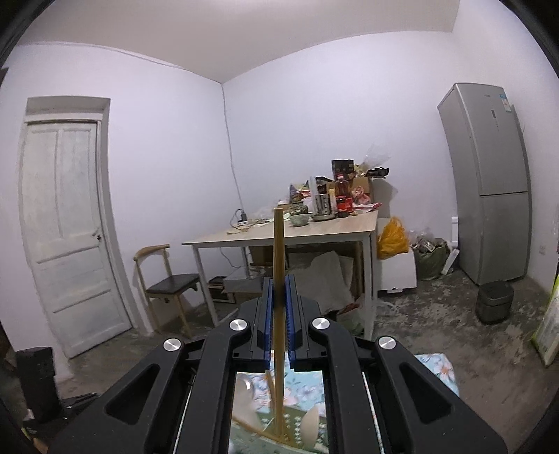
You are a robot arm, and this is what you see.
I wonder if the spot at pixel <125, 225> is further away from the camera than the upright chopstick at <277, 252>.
Yes.
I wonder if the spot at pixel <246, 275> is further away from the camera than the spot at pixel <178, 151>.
No.
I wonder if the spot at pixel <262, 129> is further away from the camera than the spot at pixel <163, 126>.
Yes.
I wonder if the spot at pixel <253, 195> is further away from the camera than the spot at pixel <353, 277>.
Yes.
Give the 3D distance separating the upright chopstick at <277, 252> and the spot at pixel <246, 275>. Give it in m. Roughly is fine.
About 1.5 meters.
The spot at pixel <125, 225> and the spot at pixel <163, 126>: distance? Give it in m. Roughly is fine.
About 1.1 meters.
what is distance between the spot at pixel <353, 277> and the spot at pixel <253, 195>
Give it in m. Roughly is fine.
About 1.6 meters.
